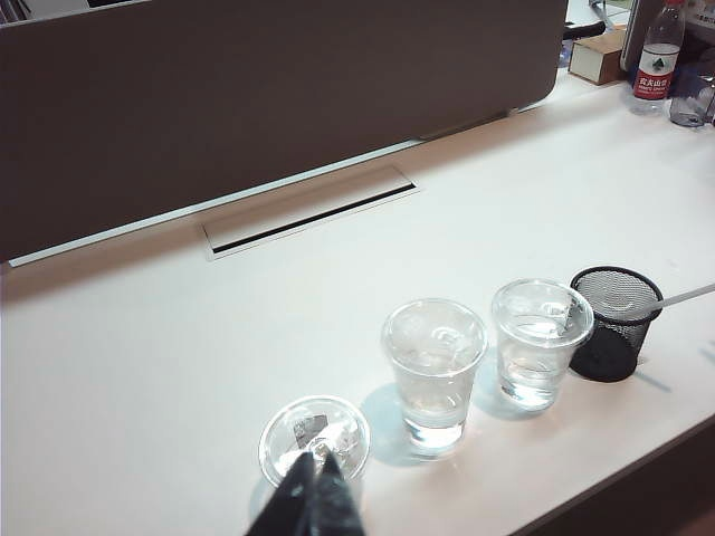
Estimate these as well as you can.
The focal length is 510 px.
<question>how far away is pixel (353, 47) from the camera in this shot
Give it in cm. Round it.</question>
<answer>86 cm</answer>
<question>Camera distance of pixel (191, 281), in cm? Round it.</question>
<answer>79 cm</answer>
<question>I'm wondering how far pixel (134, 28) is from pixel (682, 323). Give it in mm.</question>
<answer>824 mm</answer>
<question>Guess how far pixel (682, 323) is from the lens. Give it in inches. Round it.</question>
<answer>25 in</answer>
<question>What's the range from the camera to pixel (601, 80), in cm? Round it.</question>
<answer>122 cm</answer>
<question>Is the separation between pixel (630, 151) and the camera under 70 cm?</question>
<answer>no</answer>
